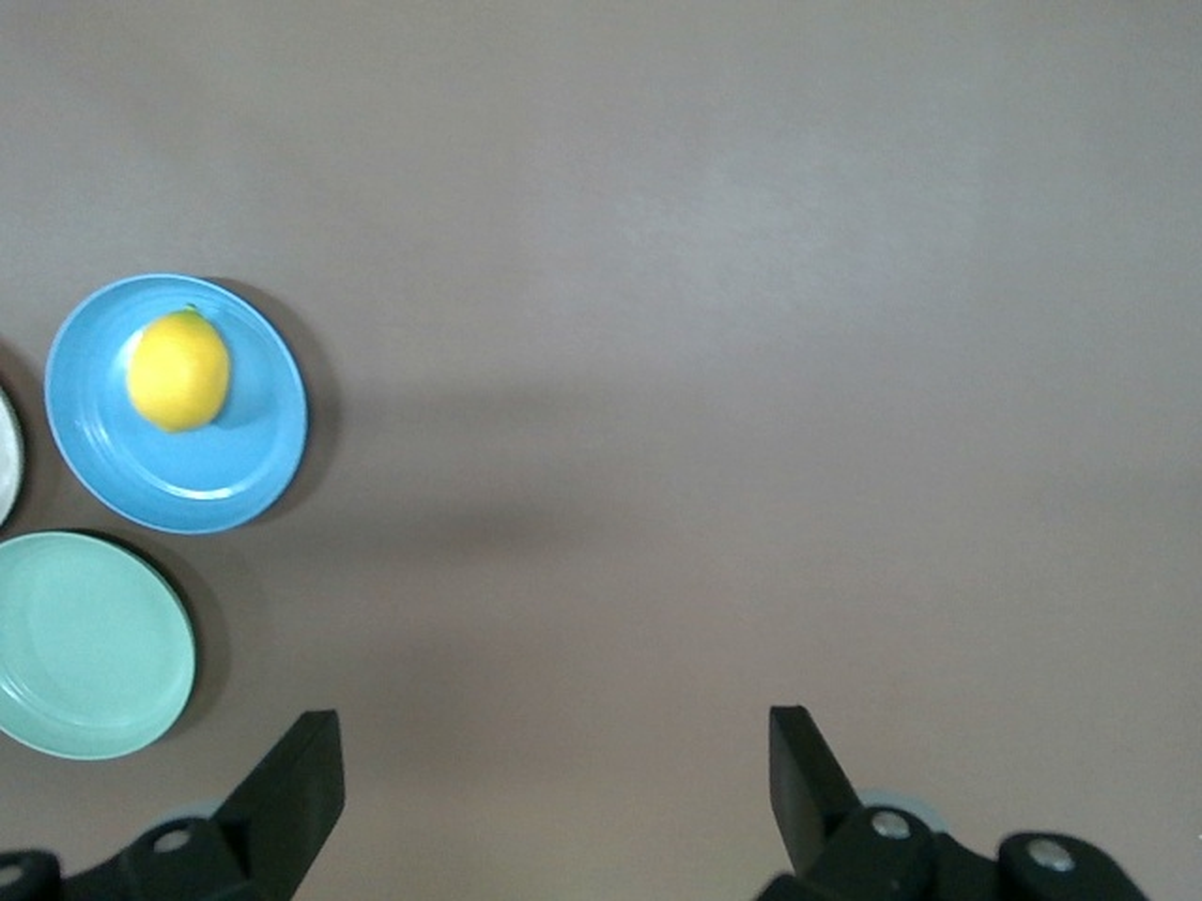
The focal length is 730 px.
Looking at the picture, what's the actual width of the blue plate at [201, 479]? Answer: 0.19 m
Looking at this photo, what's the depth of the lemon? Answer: 0.50 m
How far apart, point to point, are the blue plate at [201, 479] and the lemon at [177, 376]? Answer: 0.10 m
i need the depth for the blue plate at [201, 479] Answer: 0.57 m
